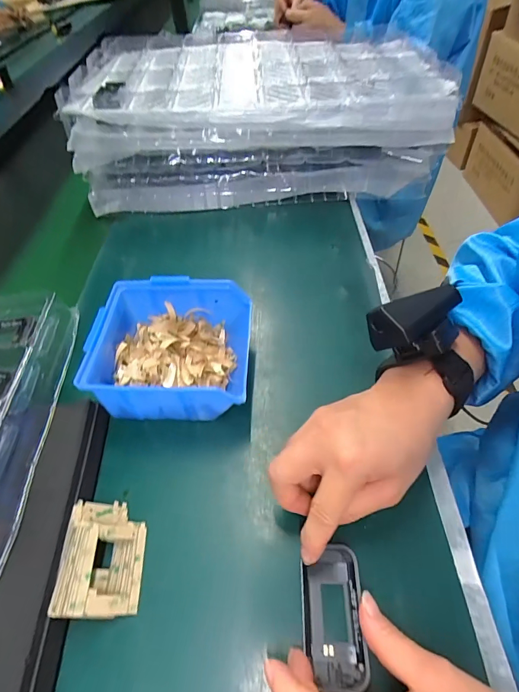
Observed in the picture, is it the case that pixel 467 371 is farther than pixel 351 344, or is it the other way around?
pixel 351 344

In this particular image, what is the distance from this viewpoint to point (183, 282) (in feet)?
1.15

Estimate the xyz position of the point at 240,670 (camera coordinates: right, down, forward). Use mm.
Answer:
(-12, 202, 227)

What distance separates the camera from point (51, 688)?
0.700 feet

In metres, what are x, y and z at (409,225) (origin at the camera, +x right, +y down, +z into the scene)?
(0.507, -0.409, 1.236)

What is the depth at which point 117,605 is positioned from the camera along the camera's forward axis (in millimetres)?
240

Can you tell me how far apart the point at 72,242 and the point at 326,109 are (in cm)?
41.4

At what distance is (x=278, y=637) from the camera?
0.775 feet

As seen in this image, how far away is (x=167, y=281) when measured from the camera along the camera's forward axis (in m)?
0.35

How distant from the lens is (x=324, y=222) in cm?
57.3

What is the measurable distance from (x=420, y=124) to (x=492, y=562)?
0.49 metres

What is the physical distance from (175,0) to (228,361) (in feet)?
2.95

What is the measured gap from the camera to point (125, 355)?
330 millimetres

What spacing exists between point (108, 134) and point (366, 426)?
18.24 inches

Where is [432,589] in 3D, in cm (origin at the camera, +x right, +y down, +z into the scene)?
(11.1, 15.6, 23.3)

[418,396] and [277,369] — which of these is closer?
[418,396]

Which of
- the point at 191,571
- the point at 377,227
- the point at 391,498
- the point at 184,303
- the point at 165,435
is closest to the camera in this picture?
the point at 391,498

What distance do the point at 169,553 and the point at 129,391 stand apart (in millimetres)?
124

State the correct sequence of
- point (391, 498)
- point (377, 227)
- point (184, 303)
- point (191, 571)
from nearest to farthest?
point (391, 498) < point (191, 571) < point (184, 303) < point (377, 227)

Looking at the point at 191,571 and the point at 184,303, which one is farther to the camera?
the point at 184,303

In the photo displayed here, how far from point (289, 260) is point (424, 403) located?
0.36 metres

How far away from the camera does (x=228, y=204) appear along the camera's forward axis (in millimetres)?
558

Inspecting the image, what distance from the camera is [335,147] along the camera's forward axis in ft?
1.68
